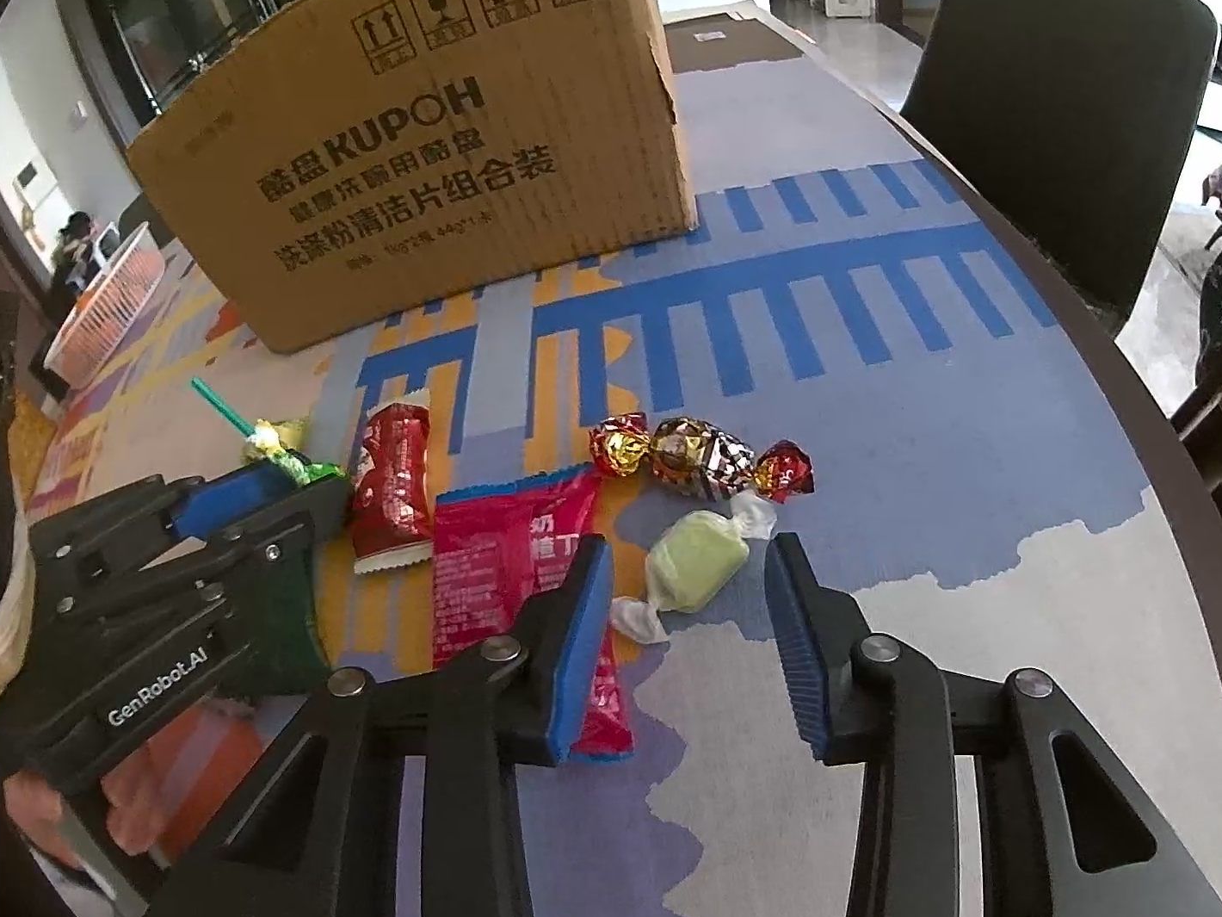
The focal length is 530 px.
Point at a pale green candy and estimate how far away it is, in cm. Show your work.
Location: (702, 548)
Endpoints: (652, 604), (730, 518)
Span in the image = sqrt((730 - 652)^2 + (604 - 518)^2) = 116 px
Physical span: about 3.0 cm
Depth = focal length * physical span / span in the image = 530 * 3.0 / 116 = 13.7 cm
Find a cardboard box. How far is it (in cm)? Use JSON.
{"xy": [458, 113], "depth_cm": 14.9}
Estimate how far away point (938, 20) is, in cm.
49.4
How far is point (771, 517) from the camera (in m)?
0.139
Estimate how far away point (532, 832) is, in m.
0.098
